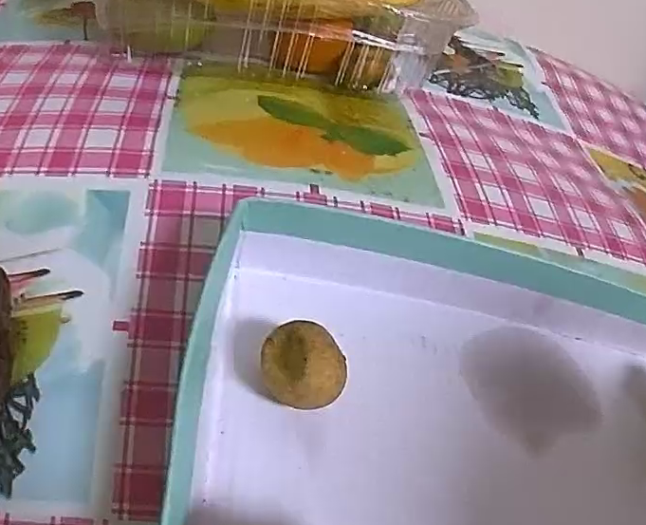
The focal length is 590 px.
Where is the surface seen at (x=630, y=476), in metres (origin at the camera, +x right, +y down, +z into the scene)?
(0.113, 0.070, 0.180)

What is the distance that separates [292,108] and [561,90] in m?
0.23

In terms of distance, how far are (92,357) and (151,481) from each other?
0.04 metres

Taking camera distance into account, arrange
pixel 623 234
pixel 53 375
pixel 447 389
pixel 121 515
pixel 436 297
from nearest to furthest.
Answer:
pixel 121 515 < pixel 53 375 < pixel 447 389 < pixel 436 297 < pixel 623 234

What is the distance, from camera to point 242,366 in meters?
0.17

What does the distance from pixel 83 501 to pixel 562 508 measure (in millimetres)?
145

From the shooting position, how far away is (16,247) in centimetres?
17.9

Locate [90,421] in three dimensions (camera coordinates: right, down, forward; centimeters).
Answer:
(-6.4, 4.2, 14.7)

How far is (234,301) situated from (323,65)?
0.15 m

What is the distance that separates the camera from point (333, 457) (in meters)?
0.15

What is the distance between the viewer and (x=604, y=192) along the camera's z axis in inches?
11.84

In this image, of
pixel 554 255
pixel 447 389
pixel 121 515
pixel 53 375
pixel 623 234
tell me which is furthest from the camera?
pixel 623 234

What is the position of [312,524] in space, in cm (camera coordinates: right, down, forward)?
(-0.2, 6.8, 14.1)

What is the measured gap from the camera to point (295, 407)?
0.15 metres

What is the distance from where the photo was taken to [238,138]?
23.6 cm

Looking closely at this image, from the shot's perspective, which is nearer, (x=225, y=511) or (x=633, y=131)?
(x=225, y=511)

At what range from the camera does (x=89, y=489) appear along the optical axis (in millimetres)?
135

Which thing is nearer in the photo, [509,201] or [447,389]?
[447,389]

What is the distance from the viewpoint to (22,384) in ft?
0.49

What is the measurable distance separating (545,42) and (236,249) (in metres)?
0.37

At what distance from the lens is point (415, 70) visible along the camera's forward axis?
0.934 feet

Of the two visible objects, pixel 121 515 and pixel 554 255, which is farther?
pixel 554 255

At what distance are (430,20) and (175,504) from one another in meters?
0.23
